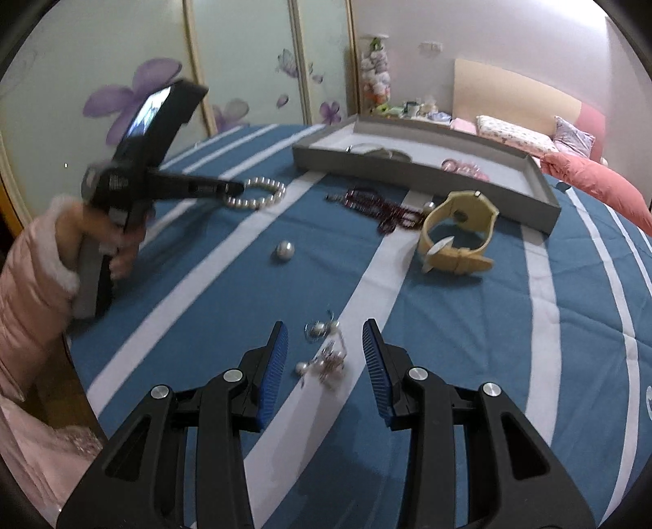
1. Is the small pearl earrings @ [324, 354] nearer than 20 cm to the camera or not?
yes
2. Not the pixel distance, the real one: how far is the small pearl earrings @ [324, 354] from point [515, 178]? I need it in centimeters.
Approximately 36.3 cm.
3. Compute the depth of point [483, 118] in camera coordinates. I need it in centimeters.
Depth: 138.4 cm.
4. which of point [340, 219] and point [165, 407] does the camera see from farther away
Point [340, 219] is deeper.
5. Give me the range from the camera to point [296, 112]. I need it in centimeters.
About 138.7 cm.
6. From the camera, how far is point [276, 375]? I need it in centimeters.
The camera is 9.1 cm from point [276, 375].
